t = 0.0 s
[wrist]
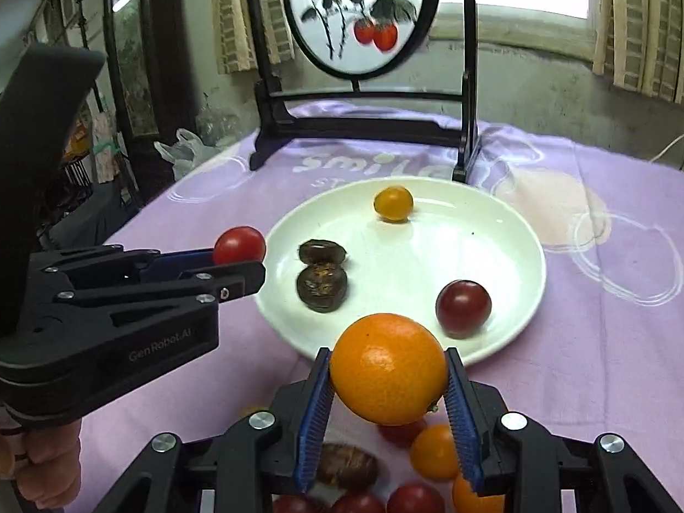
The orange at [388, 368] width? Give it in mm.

I'd estimate 37 mm.

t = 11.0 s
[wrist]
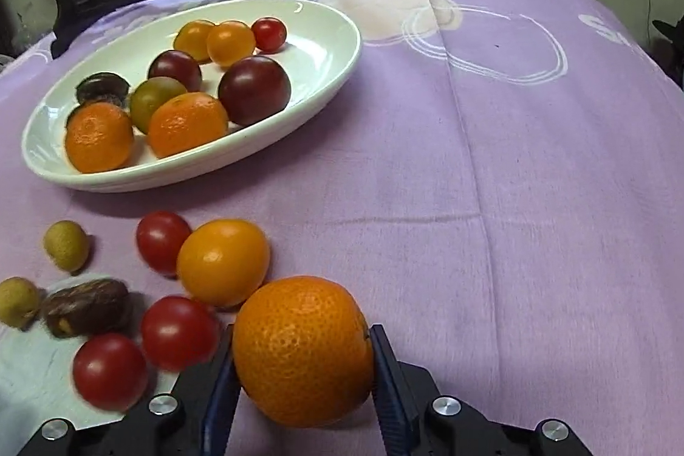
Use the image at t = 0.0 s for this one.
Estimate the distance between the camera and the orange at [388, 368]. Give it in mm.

Estimated at 98 mm.

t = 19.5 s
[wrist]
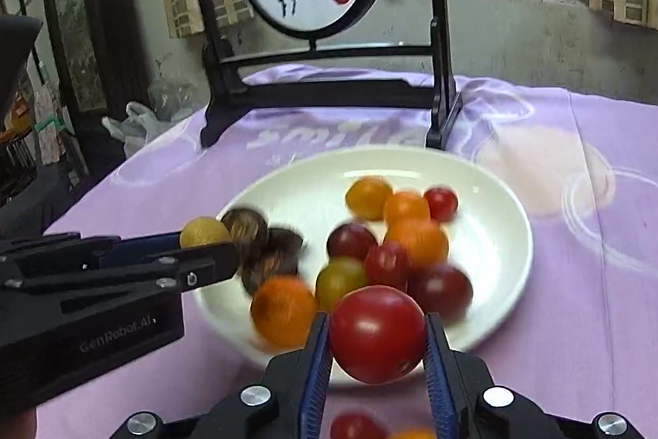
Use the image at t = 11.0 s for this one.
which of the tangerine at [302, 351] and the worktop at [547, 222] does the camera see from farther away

The farther one is the worktop.

